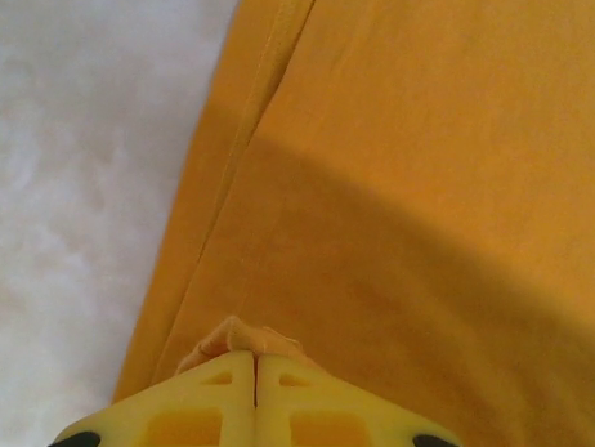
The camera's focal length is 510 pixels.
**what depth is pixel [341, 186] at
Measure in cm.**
19.9 cm

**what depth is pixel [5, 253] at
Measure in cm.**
17.0 cm

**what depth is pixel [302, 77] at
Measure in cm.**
19.4 cm

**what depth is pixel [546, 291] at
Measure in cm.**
22.2 cm

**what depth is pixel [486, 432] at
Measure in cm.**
21.6 cm

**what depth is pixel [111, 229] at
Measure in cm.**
17.9 cm

